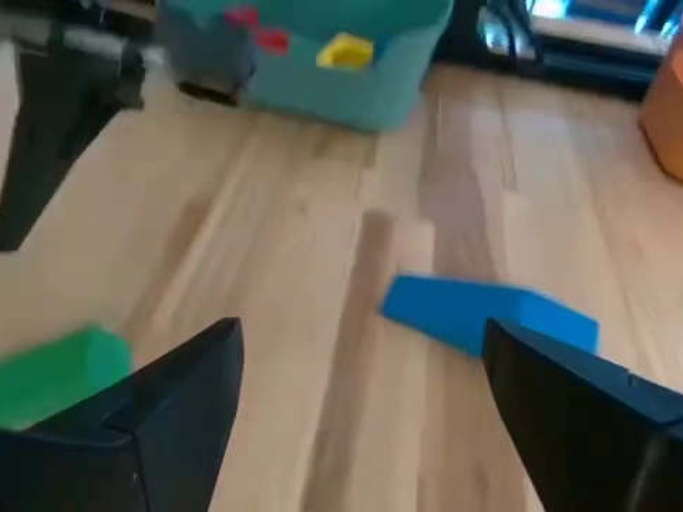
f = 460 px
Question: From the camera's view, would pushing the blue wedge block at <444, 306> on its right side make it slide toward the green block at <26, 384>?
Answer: Yes

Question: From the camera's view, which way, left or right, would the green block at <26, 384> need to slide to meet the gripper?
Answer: Right

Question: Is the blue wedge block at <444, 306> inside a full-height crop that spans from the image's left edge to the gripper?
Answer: No

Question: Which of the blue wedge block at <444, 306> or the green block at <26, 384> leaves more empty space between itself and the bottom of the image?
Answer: The blue wedge block

